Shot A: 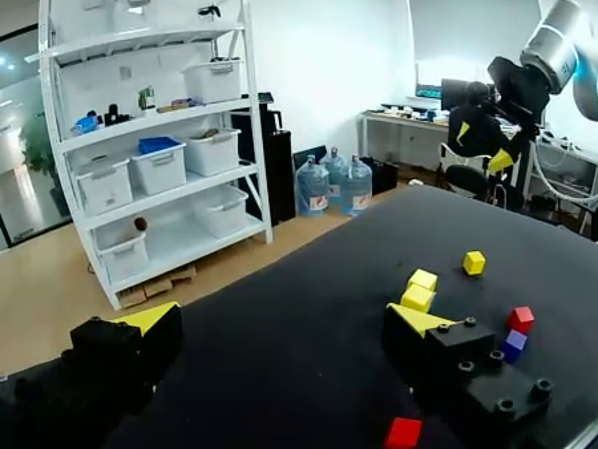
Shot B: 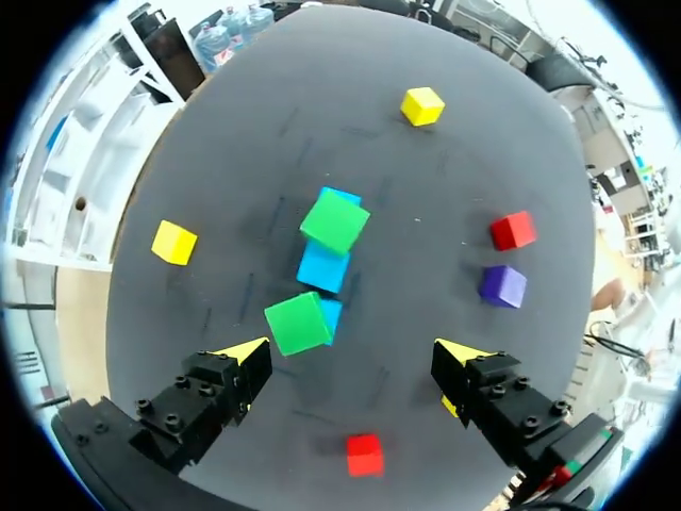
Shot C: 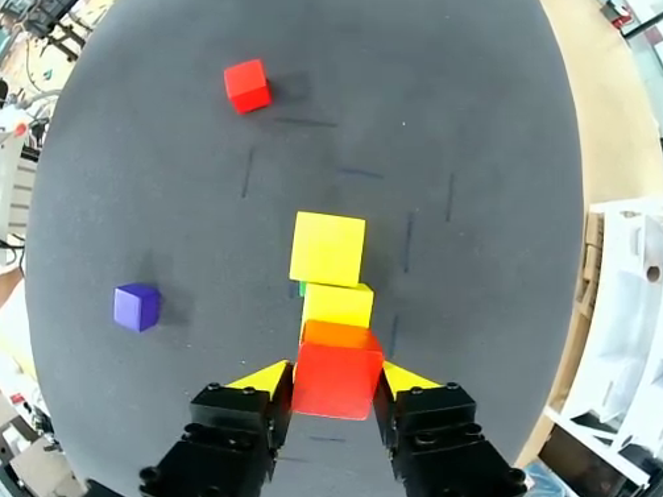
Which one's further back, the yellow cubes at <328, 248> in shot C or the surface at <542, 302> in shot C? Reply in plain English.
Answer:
The surface at <542, 302> in shot C is farther.
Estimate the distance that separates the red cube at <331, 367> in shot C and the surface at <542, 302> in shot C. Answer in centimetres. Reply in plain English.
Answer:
roughly 23 cm
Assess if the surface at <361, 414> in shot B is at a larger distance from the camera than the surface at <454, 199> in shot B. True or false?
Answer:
false
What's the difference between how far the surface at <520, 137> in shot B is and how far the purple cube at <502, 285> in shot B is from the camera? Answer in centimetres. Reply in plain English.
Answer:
6 cm farther.
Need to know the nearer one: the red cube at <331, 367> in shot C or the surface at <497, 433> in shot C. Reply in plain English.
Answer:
That would be the red cube at <331, 367> in shot C.
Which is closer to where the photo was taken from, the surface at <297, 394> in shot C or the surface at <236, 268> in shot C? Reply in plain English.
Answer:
The surface at <297, 394> in shot C sits closer.
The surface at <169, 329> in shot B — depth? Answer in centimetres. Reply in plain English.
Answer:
Its depth is about 16 cm.
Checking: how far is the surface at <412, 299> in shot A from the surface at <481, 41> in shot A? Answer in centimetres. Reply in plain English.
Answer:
Approximately 308 cm.
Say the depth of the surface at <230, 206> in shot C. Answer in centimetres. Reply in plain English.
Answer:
20 cm, roughly.
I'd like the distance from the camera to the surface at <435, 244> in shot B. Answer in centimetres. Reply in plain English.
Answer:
Estimated at 19 cm.
